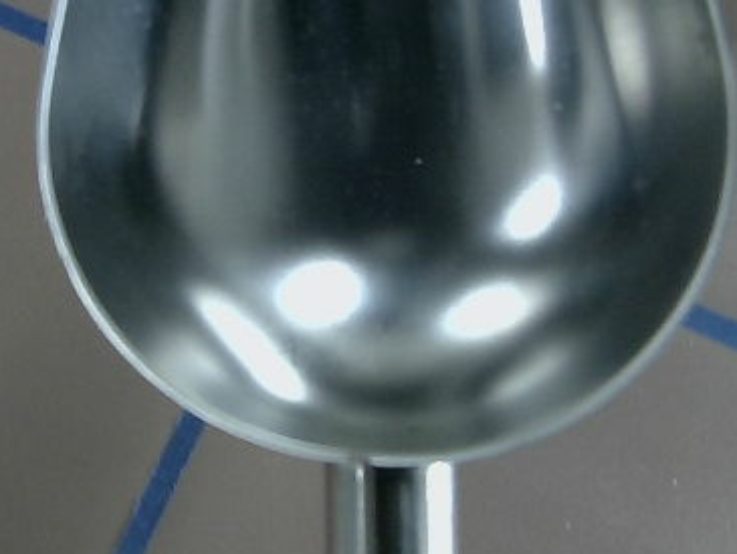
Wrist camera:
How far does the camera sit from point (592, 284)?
15.1 centimetres
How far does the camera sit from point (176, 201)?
15.3 centimetres
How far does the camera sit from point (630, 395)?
34.8 centimetres
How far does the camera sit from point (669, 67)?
15.6 centimetres
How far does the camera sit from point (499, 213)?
15.6 centimetres
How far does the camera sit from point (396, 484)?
11.8 centimetres
